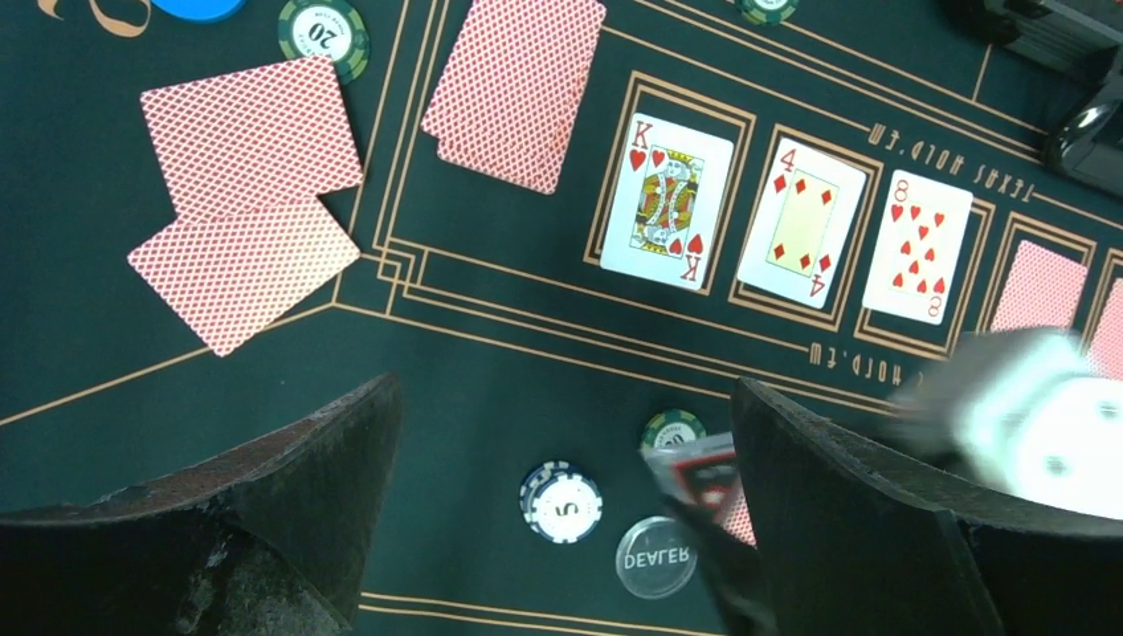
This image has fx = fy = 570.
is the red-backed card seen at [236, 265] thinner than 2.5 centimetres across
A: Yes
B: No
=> B
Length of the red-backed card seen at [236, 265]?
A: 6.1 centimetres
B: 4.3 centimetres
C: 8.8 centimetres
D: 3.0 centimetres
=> C
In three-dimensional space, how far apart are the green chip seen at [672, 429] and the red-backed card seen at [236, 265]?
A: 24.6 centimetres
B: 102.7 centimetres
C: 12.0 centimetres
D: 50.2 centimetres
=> A
